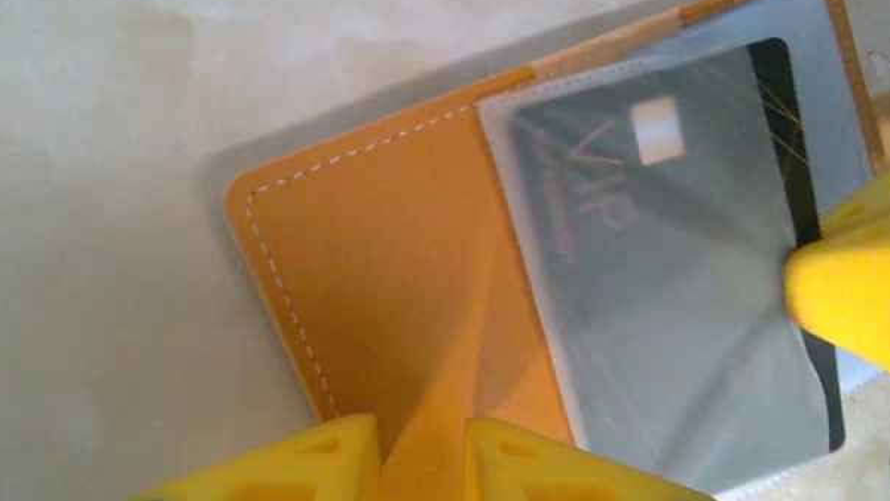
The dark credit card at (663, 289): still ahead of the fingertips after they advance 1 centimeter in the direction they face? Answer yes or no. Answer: yes
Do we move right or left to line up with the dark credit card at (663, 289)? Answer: right
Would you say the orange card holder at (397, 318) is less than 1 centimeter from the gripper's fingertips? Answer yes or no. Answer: no
